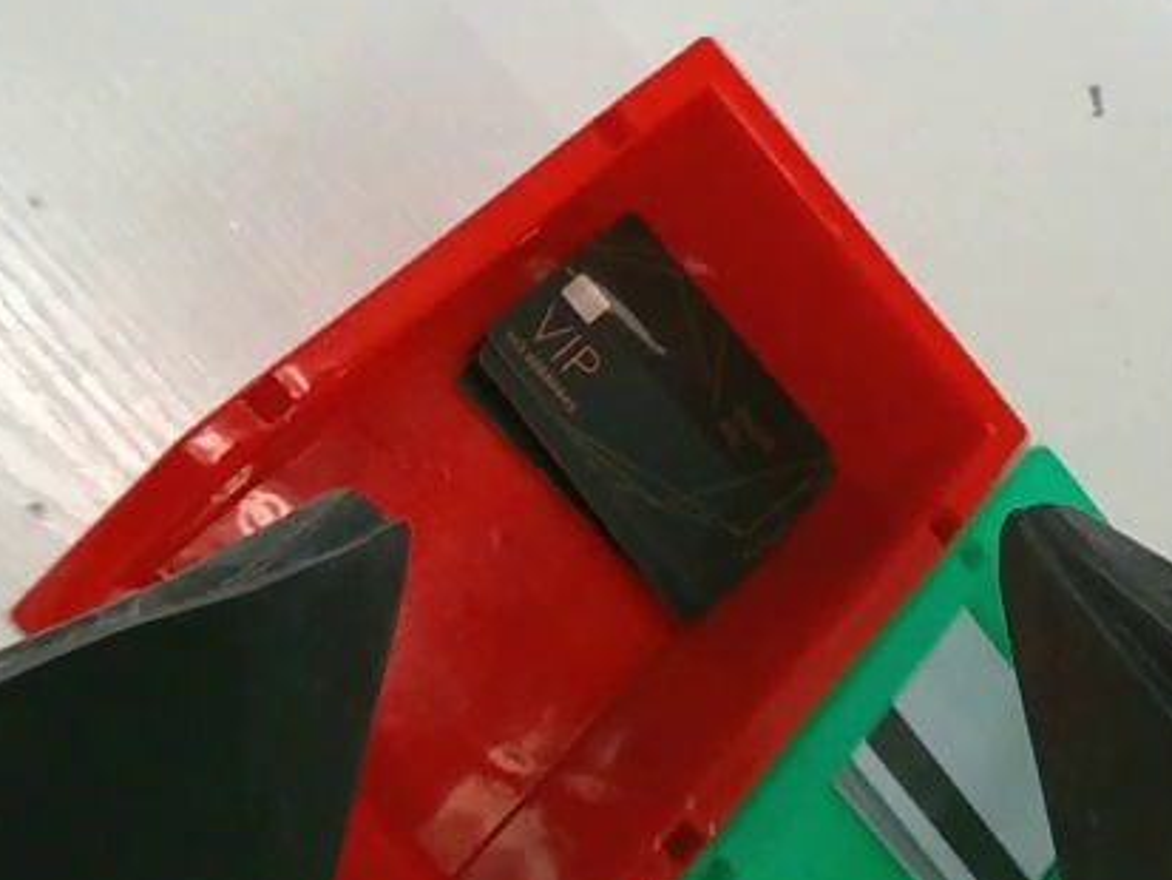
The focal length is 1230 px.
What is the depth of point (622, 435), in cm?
30.6
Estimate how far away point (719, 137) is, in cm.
27.6
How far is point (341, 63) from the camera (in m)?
0.313
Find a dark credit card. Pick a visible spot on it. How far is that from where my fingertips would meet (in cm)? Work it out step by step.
Where the fingertips would meet: at (699, 523), depth ≈ 14.9 cm
Dark credit card: at (625, 384), depth ≈ 30.7 cm
Ahead = object depth − fingertip depth = 30.7 − 14.9 = 15.8 cm
Right of the fingertips ≈ -2.1 cm
Down from the fingertips ≈ -1.5 cm
Distance = √(ahead² + right² + down²) = √(15.8² + (-2.1)² + (-1.5)²) = 16.0 cm
